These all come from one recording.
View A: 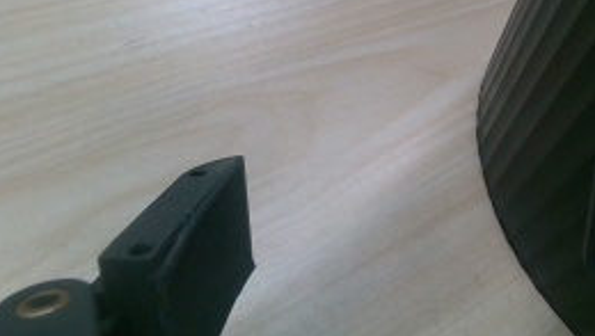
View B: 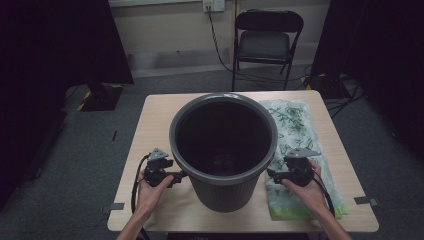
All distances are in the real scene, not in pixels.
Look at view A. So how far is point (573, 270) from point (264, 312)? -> 8.5 cm
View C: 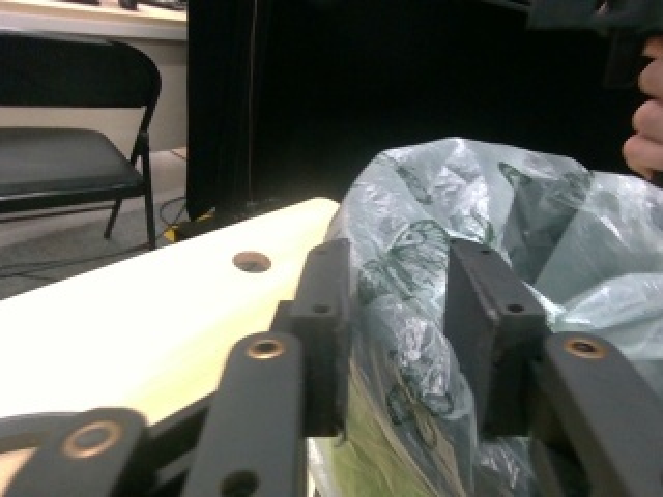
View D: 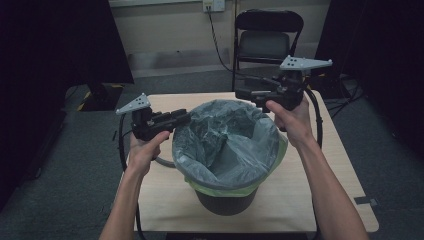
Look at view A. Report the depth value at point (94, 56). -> 18.2 cm
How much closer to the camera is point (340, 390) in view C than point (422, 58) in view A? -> 11.3 cm
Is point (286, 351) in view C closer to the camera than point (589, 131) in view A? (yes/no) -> yes
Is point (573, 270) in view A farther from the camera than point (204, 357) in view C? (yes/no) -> no
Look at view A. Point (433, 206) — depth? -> 16.2 cm
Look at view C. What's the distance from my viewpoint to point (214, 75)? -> 147.2 cm
